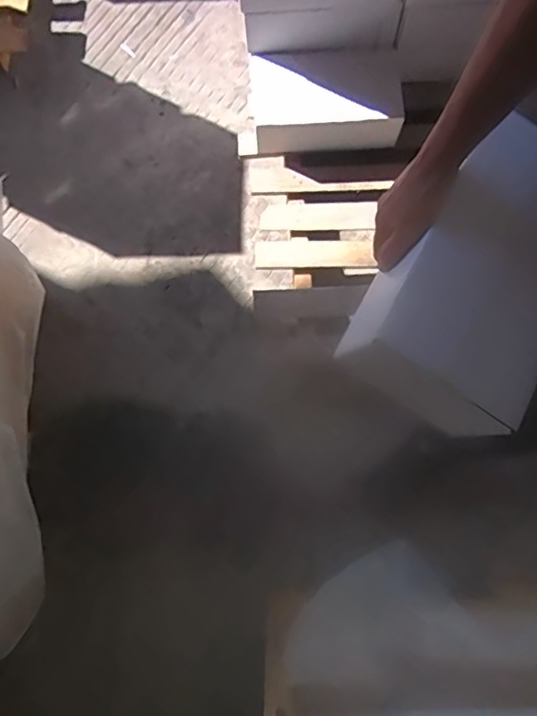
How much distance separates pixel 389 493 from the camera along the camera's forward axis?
110.3 cm

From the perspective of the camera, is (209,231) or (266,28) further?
(209,231)

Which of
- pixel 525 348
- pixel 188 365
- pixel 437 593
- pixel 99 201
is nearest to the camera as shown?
pixel 525 348

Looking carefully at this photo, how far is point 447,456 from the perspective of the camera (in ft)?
3.630

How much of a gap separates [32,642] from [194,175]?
1123 mm

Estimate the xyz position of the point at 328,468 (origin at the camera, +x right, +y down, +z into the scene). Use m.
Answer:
(0.126, 0.232, 1.151)

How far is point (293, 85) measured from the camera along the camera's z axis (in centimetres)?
120.4

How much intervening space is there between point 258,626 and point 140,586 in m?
0.259

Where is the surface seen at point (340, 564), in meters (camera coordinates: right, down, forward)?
(0.140, 0.402, 1.070)

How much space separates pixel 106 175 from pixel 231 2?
1.943ft

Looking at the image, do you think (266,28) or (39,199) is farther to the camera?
(39,199)

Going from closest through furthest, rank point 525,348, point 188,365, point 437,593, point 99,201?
point 525,348 → point 437,593 → point 188,365 → point 99,201

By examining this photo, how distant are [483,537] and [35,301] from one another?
999 millimetres

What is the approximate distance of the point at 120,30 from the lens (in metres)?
1.464

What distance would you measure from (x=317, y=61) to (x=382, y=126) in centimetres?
20.1

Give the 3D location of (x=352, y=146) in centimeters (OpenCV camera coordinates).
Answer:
(19.4, -49.2, 128.0)

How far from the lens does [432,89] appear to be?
120.6cm

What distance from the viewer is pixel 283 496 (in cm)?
116.1

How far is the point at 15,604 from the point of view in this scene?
2.929 ft

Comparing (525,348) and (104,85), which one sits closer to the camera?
(525,348)

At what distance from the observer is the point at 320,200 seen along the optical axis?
127.4 centimetres

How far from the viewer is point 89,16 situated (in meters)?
1.469

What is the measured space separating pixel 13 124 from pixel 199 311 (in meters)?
0.702
